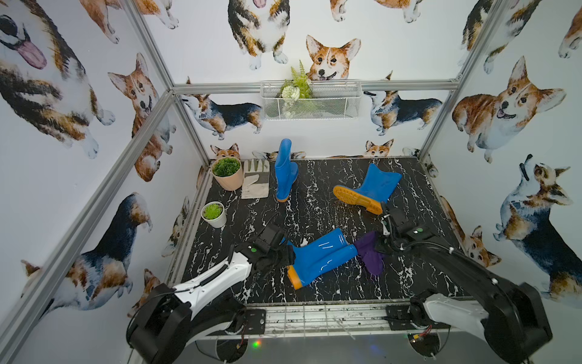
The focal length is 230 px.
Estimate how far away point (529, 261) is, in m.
0.69
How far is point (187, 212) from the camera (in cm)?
108.3
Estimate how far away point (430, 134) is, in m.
1.15
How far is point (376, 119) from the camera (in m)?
1.10
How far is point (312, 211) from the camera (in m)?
1.03
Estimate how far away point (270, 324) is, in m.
0.76
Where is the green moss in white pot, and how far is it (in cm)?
(212, 211), 90.9 cm
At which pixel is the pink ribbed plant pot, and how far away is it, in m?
(235, 181), 1.029 m
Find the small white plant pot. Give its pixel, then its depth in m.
(213, 212), 0.910 m
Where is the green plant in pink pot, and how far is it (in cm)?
(225, 167), 104.0 cm
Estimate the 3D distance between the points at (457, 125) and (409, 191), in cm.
35.4
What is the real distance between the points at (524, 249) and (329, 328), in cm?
66.4
